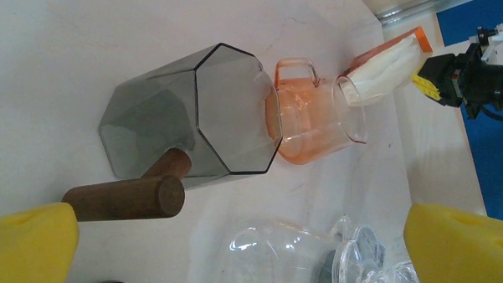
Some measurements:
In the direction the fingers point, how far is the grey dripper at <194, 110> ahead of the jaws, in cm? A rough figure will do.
~8 cm
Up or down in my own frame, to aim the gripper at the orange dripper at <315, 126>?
Down
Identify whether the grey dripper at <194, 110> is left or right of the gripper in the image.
Left
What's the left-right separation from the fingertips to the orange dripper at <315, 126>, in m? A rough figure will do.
0.08 m to the right
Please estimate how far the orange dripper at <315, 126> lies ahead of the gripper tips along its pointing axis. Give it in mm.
~231 mm
